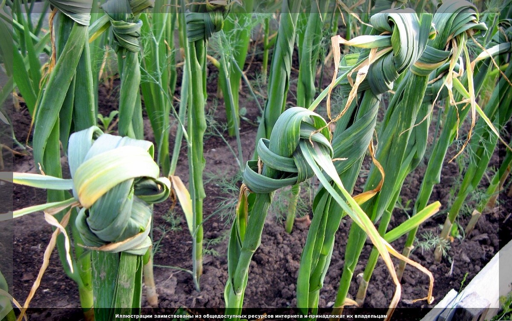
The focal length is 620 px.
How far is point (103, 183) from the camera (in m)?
0.56
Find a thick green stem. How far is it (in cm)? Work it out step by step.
Pixel: (197, 150)
Edge pixels: (197, 41), (197, 290)
Size in the image = 290 − 41 = 249 px
Real size ≈ 41.8 cm
Depth = focal length × real size ÷ size in the image = 620 × 41.8 ÷ 249 = 104.1 cm
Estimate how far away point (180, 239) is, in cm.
139.9
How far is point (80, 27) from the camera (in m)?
0.69
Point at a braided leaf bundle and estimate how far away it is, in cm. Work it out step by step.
Pixel: (278, 172)
Edge pixels: (225, 312), (324, 119)
Size in the image = √((324 − 225)² + (312 − 119)²) = 217 px
Real size ≈ 22.4 cm
Depth = focal length × real size ÷ size in the image = 620 × 22.4 ÷ 217 = 64.0 cm
